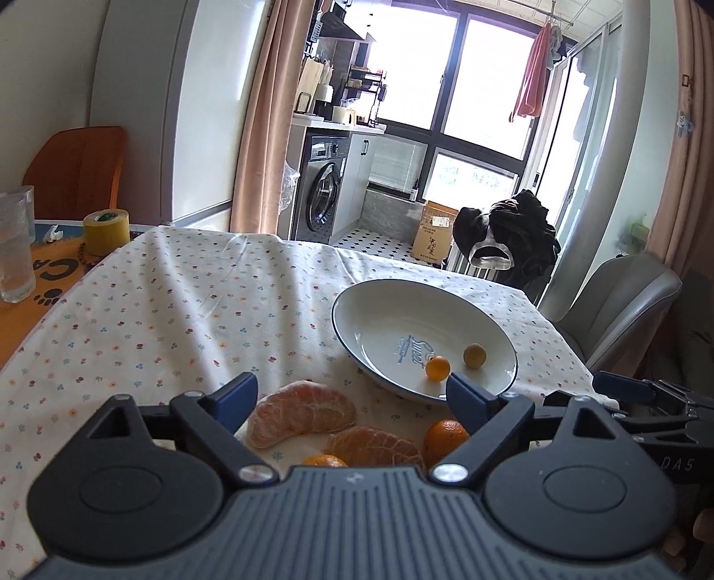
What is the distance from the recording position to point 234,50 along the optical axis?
2.671 ft

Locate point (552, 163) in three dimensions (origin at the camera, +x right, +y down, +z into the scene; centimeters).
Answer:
(130.8, -87.9, 175.8)

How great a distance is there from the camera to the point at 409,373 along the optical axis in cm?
32.6

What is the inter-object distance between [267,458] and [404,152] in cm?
292.1

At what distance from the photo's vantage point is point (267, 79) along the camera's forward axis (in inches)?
39.32

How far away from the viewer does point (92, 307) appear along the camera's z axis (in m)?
0.290

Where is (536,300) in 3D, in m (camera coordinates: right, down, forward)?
(0.800, 0.012, 1.287)

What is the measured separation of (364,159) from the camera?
2459mm

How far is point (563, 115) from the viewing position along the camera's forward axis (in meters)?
1.621

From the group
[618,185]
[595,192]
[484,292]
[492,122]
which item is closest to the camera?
[484,292]

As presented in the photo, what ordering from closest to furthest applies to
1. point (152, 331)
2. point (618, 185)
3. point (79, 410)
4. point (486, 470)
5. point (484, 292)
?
1. point (486, 470)
2. point (79, 410)
3. point (152, 331)
4. point (484, 292)
5. point (618, 185)

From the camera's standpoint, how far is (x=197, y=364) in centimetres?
26.4

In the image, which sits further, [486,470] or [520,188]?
[520,188]

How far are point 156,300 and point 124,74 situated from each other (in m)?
0.983

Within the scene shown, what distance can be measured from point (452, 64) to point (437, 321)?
9.032 ft

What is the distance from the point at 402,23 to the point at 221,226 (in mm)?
2527

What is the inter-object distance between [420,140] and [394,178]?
424 millimetres

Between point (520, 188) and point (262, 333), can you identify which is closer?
point (262, 333)

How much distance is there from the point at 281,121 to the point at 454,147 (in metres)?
1.879

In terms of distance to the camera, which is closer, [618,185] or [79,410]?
[79,410]

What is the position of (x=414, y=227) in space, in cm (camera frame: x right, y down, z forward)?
(54.7, -61.2, 284.6)

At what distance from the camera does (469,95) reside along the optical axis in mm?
2263

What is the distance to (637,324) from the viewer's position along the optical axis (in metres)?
0.693
